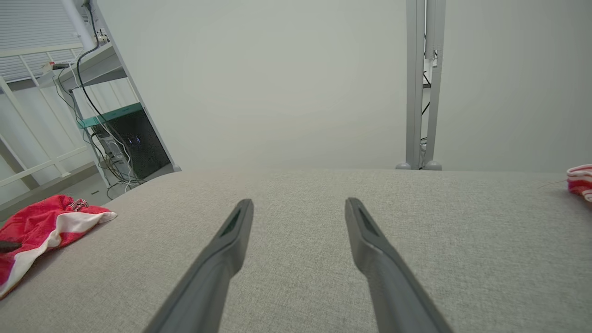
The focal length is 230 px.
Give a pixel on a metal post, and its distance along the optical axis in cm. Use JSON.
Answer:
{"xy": [414, 84], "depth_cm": 50.5}

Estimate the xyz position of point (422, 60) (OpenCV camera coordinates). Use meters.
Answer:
(0.271, -0.267, 0.480)

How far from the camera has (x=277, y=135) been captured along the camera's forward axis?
716mm

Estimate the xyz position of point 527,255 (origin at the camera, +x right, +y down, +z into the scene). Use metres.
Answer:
(0.180, 0.055, 0.169)

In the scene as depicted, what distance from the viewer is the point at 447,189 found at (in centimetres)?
26.8

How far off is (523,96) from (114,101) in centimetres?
260.5

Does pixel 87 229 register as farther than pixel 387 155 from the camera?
No

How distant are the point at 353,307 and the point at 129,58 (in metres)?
1.022

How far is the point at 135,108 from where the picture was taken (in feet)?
4.633

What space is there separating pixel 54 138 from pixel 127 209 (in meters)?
1.983

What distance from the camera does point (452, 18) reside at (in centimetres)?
42.4

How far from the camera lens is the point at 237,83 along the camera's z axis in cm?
67.8

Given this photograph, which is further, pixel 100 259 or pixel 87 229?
pixel 87 229

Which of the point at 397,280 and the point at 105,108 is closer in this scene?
the point at 397,280

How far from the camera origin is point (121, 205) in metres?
0.445

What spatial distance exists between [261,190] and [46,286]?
0.298m

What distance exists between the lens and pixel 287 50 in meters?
0.573

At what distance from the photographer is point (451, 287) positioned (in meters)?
0.159

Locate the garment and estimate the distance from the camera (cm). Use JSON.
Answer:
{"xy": [42, 226], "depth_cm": 33.0}
